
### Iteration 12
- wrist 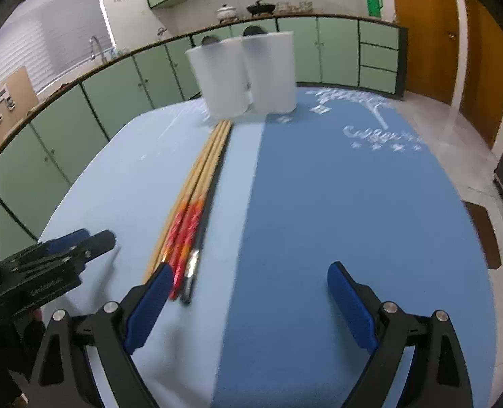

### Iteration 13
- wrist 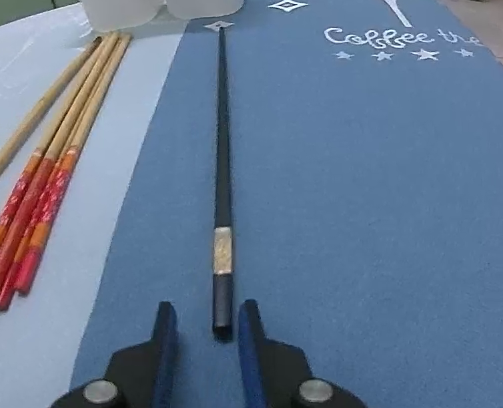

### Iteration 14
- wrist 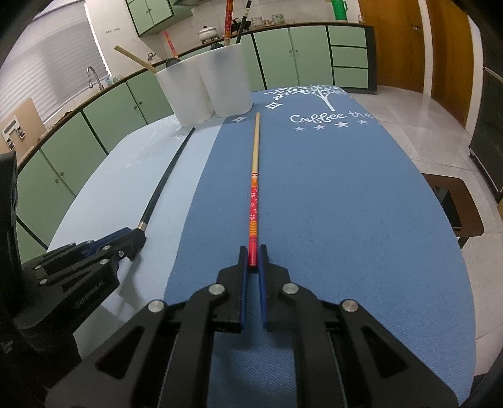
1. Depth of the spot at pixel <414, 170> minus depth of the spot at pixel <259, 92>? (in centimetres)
-22.7
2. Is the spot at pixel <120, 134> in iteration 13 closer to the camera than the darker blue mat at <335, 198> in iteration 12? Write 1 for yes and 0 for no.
0
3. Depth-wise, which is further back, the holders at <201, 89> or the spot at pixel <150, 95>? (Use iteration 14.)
spot at pixel <150, 95>
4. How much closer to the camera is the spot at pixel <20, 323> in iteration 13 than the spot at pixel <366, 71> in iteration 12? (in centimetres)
126.3
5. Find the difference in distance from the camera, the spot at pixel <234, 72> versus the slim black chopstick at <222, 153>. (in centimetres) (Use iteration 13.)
5.8
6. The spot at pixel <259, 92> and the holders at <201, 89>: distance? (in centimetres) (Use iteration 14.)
14.0
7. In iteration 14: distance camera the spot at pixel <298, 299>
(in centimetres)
6.7
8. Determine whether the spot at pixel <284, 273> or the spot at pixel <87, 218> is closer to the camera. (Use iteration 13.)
spot at pixel <284, 273>
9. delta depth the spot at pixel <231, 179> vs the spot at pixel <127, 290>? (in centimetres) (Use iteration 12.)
6.4
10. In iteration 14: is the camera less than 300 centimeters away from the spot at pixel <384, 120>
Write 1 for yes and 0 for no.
1
